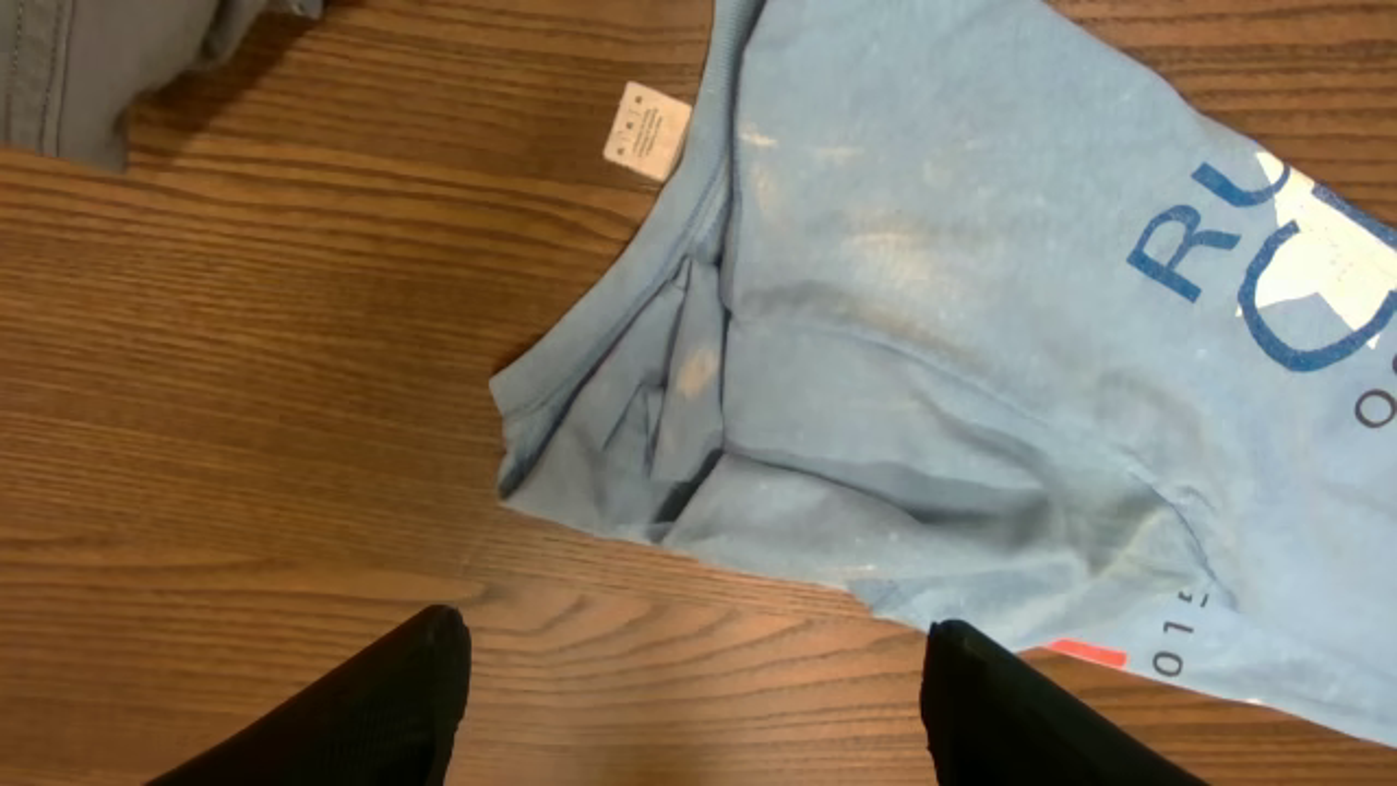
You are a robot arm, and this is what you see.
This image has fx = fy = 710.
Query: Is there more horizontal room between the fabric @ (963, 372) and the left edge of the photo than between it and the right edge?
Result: Yes.
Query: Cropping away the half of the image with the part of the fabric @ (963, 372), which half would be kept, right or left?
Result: Left.
